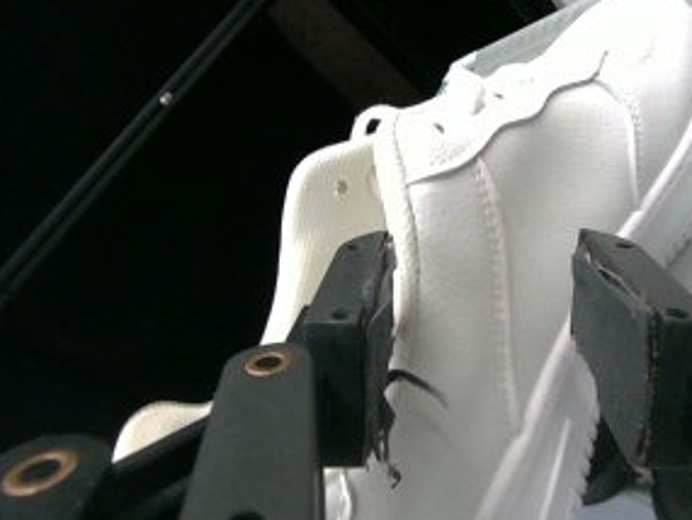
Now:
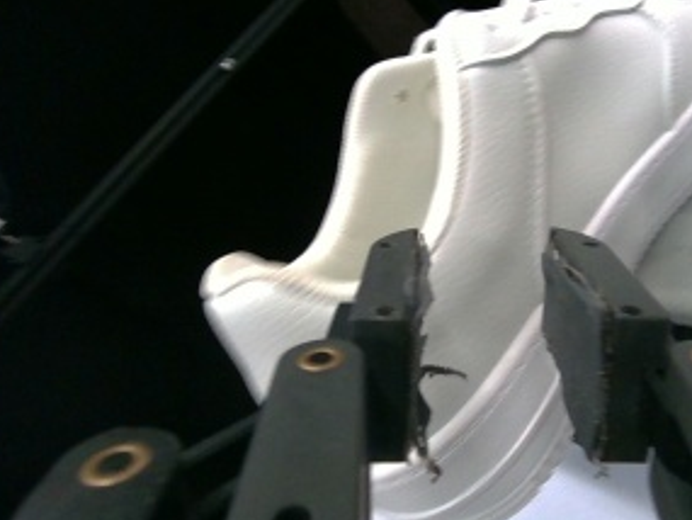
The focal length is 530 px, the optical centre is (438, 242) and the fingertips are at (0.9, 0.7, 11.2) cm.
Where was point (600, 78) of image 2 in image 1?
[562, 164]
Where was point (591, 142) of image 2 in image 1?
[555, 238]
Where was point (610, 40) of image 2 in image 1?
[569, 118]
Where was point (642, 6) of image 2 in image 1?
[598, 75]
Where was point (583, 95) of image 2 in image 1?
[548, 185]
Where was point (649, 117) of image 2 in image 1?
[616, 198]
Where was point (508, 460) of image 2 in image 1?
out of view
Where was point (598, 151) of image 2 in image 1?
[563, 247]
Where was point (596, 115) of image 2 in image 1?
[562, 204]
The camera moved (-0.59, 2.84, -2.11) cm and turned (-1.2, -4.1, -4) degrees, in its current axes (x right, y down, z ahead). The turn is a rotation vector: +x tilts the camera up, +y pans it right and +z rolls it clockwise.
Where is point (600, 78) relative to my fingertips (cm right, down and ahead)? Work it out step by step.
Same point in image 1: (562, 164)
Lens distortion: small
With the camera's turn undone = (562, 164) rotated by (1.2, 4.1, 4) degrees = (609, 161)
Disparity in y = 161 - 78 = 83 px
Pixels from centre = 161 - 242 = -81 px
Depth = (focal length * move down - pixels from centre * move ahead) / disparity = (530 * 2.84 - (-81) * (-2.11)) / 83 = (1505.2 - 170.91) / 83 = 1334.29 / 83 = 16.1 cm
Right of the camera = (x - centre x) * depth / focal length = (600 - 438) * 16.1 / 530 = 4.9 cm
Down from the camera = (y - centre y) * depth / focal length = (78 - 242) * 16.1 / 530 = -5.0 cm
From the fingertips = (right, down, depth) - fingertips = (4.9, -5.0, 16.1) - (0.9, 0.7, 11.2) = (4.0, -5.7, 4.9) cm
Between the fingers? no
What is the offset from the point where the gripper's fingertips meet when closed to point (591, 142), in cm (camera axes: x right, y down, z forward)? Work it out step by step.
Same point in image 1: (555, 238)
Lens distortion: small
With the camera's turn undone = (555, 238) rotated by (1.2, 4.1, 4) degrees = (596, 236)
Disparity in y = 236 - 142 = 94 px
Pixels from centre = 236 - 242 = -6 px
Depth = (focal length * move down - pixels from centre * move ahead) / disparity = (530 * 2.84 - (-6) * (-2.11)) / 94 = (1505.2 - 12.66) / 94 = 1492.54 / 94 = 15.9 cm
Right of the camera = (x - centre x) * depth / focal length = (591 - 438) * 15.9 / 530 = 4.6 cm
Down from the camera = (y - centre y) * depth / focal length = (142 - 242) * 15.9 / 530 = -3.0 cm
From the fingertips = (right, down, depth) - fingertips = (4.6, -3.0, 15.9) - (0.9, 0.7, 11.2) = (3.7, -3.7, 4.7) cm
Between the fingers? no
